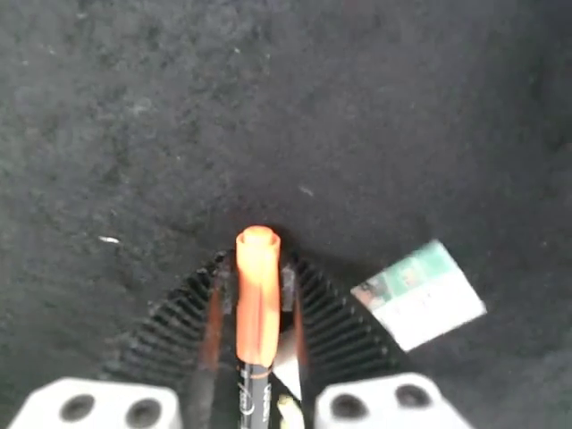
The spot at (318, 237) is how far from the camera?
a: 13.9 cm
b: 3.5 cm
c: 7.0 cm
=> a
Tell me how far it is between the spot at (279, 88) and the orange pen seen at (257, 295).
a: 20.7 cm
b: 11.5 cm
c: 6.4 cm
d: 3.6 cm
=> c
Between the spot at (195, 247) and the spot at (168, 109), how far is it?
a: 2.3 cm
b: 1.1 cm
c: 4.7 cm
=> c
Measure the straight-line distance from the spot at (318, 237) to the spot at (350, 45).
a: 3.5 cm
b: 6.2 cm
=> b
